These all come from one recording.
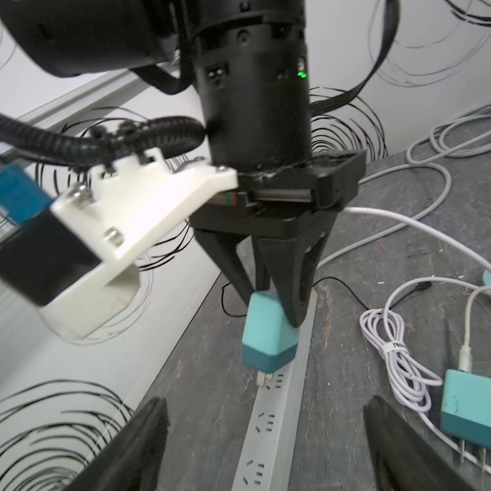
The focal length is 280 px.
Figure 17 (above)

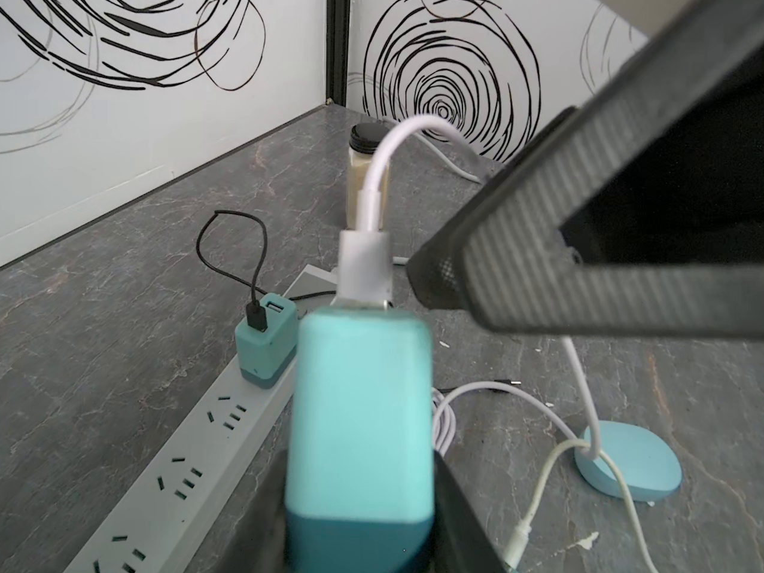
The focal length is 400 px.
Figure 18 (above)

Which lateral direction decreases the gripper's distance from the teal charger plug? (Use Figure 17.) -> Right
